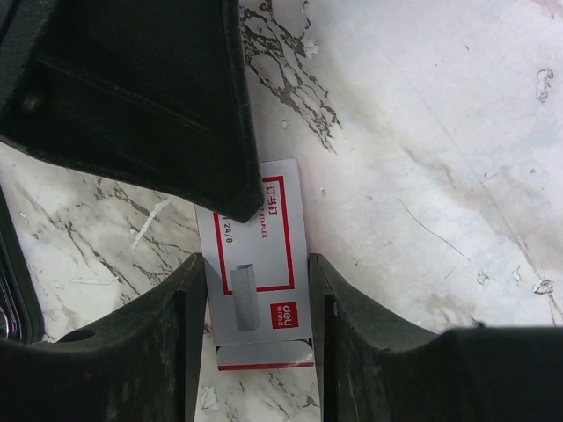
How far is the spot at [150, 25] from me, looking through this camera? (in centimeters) ~8.7 centimeters.
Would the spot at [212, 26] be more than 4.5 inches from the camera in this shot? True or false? False.
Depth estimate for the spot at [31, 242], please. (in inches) ~6.0 inches.
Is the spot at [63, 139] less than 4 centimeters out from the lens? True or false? False.
